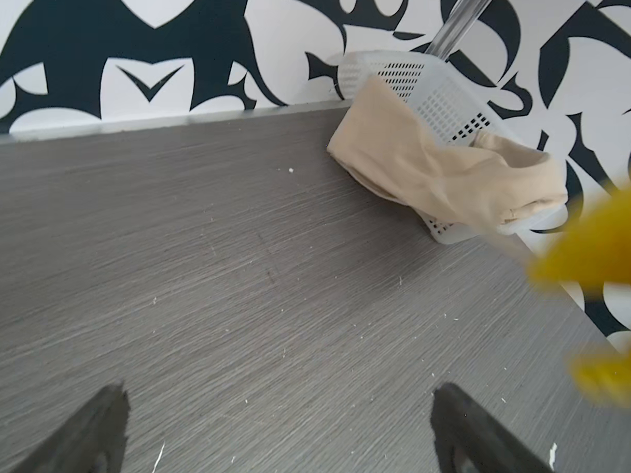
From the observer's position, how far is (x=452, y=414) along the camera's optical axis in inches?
3.68

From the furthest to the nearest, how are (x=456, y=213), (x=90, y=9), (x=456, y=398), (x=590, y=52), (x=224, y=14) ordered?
(x=590, y=52)
(x=456, y=213)
(x=224, y=14)
(x=90, y=9)
(x=456, y=398)

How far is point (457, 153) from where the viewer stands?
1.582ft

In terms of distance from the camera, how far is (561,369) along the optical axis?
1.818 feet

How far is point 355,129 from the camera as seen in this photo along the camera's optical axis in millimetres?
529

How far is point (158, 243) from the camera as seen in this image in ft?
1.18

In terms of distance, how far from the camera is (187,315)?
0.34m

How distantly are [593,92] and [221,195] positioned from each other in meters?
0.63

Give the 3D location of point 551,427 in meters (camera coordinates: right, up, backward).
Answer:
(0.287, -0.219, -0.489)

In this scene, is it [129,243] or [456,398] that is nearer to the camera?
[456,398]

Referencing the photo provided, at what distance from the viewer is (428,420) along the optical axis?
1.342 ft

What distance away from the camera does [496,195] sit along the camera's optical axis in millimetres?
490

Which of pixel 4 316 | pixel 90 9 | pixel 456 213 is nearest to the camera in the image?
pixel 4 316

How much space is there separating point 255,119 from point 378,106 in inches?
7.39

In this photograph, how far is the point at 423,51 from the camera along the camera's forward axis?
29.47 inches

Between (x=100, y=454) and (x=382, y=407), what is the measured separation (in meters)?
0.35

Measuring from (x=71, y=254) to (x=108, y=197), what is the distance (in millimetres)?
73

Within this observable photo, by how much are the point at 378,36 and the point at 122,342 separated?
61.0cm

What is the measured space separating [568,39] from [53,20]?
760mm

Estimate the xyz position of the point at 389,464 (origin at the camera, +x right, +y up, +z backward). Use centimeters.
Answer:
(6.8, -20.4, -36.4)

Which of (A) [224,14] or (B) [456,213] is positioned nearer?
(A) [224,14]

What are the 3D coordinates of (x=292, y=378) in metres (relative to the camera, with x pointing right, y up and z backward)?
(-0.025, -0.132, -0.358)

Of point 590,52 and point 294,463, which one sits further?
point 590,52
